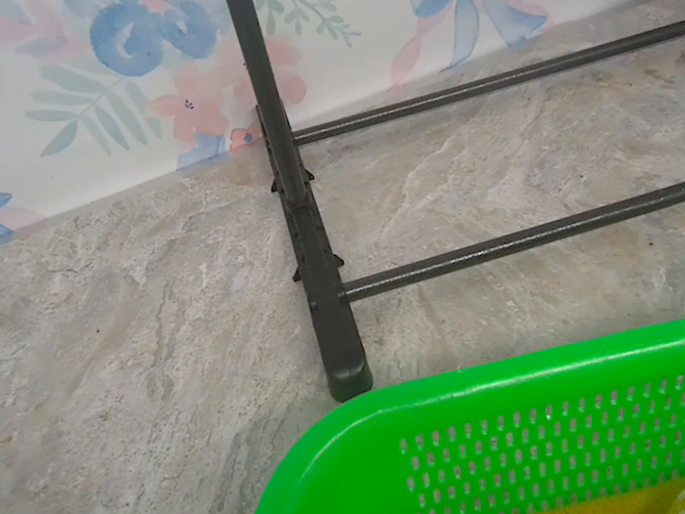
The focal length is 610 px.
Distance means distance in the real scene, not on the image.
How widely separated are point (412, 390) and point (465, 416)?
0.96 inches

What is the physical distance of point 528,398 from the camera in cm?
26.3

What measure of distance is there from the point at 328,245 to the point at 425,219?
8.1cm

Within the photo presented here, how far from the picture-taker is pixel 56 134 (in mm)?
541

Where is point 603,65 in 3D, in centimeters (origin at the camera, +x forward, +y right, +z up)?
(56.9, 25.1, 17.3)

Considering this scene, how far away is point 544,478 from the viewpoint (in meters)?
0.285

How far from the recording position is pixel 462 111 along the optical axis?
55.6cm

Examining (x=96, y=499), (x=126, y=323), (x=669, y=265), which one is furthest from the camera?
(x=126, y=323)

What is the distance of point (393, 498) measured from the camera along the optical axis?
28.2cm

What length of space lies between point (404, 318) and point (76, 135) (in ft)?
1.118

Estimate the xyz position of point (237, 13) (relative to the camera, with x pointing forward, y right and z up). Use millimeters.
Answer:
(364, -64, 139)

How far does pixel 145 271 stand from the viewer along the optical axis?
1.605 ft

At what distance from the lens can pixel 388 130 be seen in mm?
556

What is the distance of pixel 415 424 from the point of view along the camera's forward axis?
0.872ft

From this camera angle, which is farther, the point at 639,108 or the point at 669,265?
the point at 639,108

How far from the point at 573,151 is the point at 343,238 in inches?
7.95

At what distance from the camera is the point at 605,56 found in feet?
1.858

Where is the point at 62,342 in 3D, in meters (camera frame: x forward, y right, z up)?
(0.455, -0.202, -0.056)

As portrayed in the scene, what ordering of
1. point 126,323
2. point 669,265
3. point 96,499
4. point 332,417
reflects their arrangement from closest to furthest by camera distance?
point 332,417
point 96,499
point 669,265
point 126,323

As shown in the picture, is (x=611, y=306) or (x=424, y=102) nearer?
(x=611, y=306)

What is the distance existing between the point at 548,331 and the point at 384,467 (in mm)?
168

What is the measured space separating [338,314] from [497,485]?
0.145 meters

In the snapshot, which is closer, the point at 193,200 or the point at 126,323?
the point at 126,323
